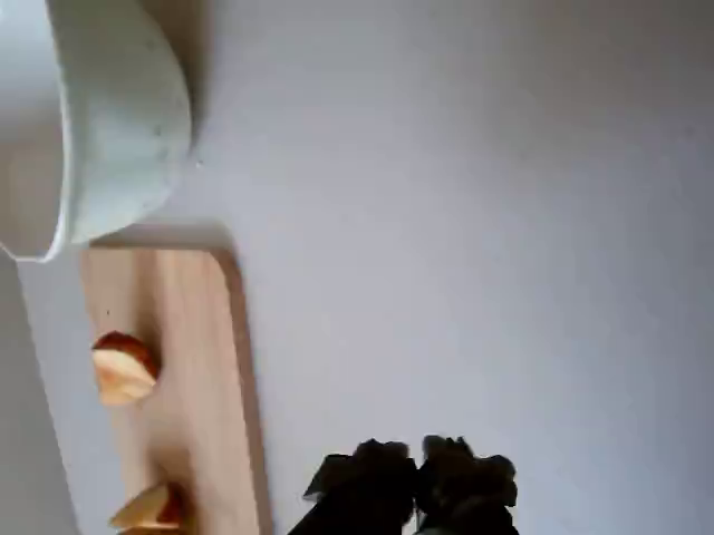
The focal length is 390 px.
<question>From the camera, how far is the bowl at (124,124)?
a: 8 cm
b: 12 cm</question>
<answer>b</answer>
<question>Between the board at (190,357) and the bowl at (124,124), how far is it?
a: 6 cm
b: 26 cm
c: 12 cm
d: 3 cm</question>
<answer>c</answer>
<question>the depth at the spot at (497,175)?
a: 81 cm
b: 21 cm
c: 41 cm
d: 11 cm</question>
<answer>d</answer>
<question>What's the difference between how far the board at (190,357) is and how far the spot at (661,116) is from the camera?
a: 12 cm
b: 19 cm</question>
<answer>a</answer>
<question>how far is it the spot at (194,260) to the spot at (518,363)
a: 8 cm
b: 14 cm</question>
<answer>b</answer>
